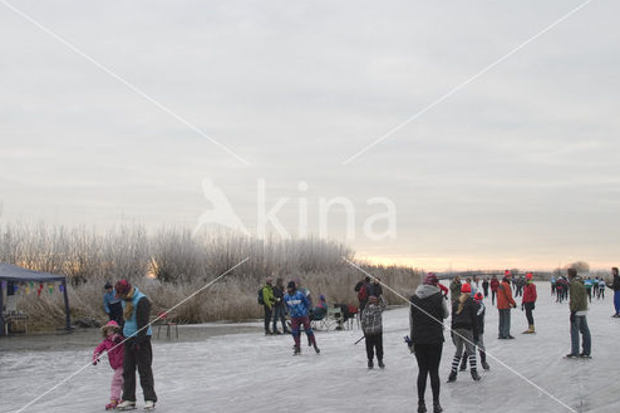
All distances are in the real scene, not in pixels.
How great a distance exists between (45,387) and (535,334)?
46.8 ft

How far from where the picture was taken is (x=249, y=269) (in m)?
50.0

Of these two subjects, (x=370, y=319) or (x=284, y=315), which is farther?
(x=284, y=315)

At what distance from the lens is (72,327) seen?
99.1 feet

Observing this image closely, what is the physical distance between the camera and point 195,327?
3148cm

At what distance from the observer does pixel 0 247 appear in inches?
1666

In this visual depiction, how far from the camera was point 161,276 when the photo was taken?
159ft

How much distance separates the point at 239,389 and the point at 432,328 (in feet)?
14.1

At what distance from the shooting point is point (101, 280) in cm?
3984

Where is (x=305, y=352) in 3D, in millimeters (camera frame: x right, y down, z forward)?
(-115, 3763, 19338)

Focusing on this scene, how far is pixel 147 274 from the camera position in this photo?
156 ft

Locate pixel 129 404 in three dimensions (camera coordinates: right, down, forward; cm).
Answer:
(-263, 289, 1087)

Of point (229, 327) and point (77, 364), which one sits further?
point (229, 327)

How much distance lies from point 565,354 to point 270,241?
40.1 meters

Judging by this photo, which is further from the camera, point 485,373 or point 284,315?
point 284,315

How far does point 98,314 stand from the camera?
33240mm

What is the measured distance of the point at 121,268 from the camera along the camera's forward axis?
4565cm

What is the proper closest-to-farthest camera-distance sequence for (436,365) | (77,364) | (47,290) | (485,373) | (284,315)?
(436,365), (485,373), (77,364), (284,315), (47,290)

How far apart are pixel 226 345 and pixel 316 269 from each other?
36406 mm

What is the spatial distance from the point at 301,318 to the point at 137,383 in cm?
496

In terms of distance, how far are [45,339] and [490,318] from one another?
18.6 metres

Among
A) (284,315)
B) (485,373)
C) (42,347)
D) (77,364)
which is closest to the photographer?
(485,373)

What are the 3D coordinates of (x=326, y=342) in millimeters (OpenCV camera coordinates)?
(509, 4092, 22598)
